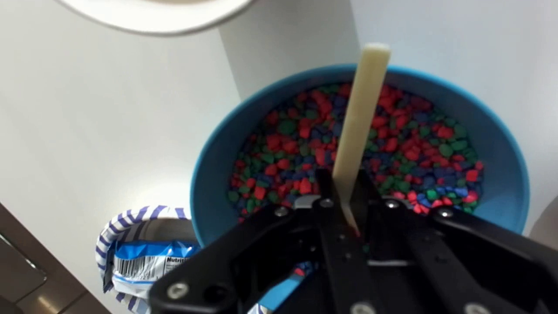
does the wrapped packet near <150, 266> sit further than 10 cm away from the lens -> Yes
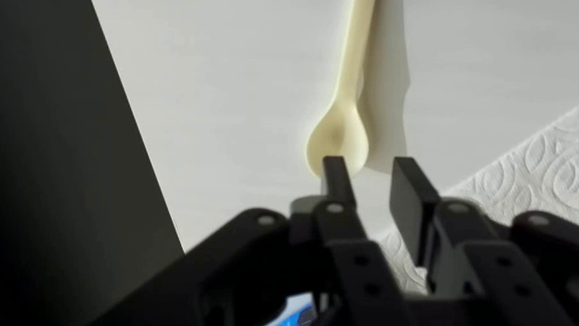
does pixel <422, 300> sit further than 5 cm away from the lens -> Yes
